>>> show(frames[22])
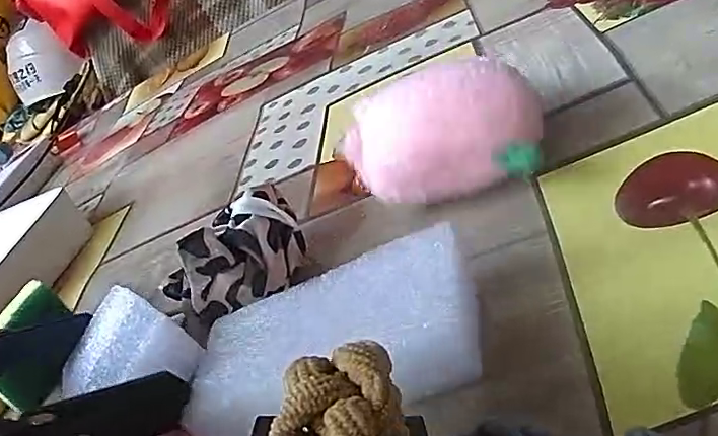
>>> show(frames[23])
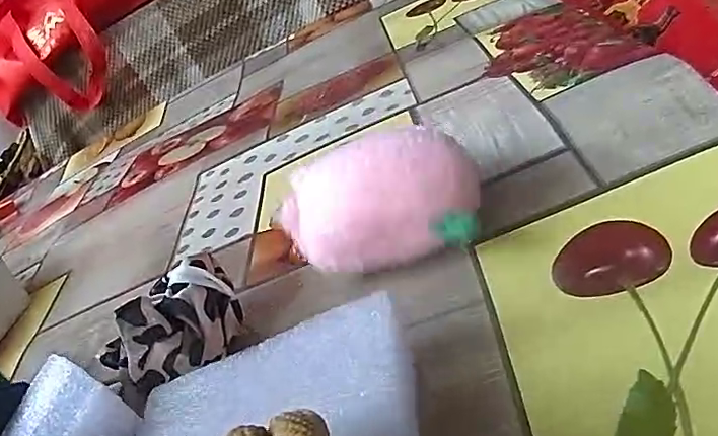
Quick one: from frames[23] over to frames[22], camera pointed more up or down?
down
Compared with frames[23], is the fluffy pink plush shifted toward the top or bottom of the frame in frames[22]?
top
